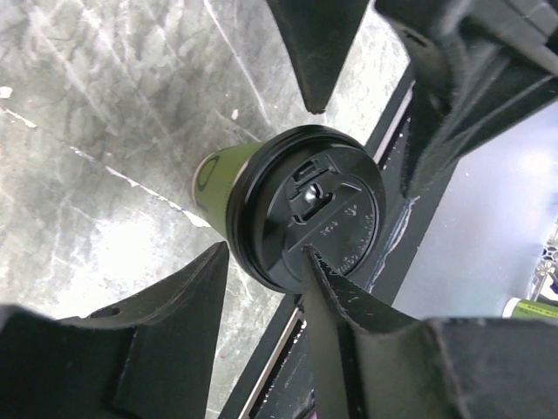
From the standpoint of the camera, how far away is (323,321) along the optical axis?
0.285 feet

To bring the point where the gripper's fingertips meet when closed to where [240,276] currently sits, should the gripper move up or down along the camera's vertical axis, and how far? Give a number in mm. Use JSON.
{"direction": "down", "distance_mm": 38}

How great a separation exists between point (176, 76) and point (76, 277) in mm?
153

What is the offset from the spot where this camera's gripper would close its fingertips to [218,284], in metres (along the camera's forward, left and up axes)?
(-0.021, 0.016, -0.010)

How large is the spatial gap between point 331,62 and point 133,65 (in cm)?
12.9

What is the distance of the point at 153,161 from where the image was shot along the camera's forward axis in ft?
0.790

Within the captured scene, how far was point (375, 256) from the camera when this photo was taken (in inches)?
15.10

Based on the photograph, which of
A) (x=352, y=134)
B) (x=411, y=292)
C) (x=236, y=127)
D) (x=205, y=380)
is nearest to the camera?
(x=205, y=380)

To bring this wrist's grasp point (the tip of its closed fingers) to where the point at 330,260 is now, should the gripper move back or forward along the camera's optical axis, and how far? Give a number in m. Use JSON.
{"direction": "forward", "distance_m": 0.026}

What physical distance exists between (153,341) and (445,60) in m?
0.093

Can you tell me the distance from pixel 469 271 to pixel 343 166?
0.450m

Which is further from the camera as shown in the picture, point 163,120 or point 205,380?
point 163,120

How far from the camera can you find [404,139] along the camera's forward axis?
0.381 metres

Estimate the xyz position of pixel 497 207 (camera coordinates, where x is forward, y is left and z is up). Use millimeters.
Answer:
(525, -341, 7)

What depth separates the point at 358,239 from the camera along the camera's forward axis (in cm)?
18.0

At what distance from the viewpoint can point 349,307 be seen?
0.082 meters

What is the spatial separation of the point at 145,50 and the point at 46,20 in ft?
0.178

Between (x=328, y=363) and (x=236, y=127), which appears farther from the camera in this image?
(x=236, y=127)

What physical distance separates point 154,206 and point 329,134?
0.145 meters

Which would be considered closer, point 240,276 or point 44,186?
point 44,186

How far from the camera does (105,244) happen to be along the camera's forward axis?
233 millimetres

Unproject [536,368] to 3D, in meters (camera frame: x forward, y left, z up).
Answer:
(0.031, -0.024, -0.014)

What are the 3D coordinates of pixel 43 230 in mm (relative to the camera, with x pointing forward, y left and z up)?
(212, 147, -11)

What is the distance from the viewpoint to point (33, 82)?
0.644 feet

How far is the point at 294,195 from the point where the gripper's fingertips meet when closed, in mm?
28

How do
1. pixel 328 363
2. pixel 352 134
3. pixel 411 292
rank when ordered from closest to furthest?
pixel 328 363 → pixel 352 134 → pixel 411 292

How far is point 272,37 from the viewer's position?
273mm
